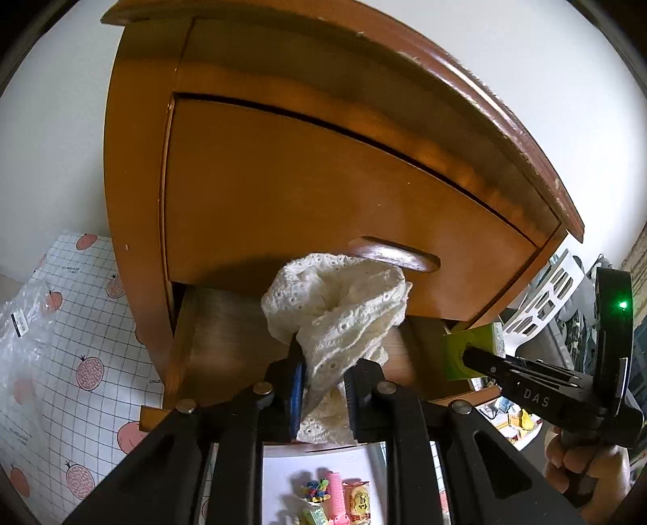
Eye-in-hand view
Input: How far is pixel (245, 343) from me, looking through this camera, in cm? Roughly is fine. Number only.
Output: 27
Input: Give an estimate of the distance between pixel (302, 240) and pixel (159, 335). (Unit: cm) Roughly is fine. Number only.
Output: 19
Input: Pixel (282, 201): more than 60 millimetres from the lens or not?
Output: Yes
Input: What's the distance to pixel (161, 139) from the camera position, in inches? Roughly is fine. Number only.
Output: 4
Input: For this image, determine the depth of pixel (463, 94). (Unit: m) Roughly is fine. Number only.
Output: 0.08
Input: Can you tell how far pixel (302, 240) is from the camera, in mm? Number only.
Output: 174
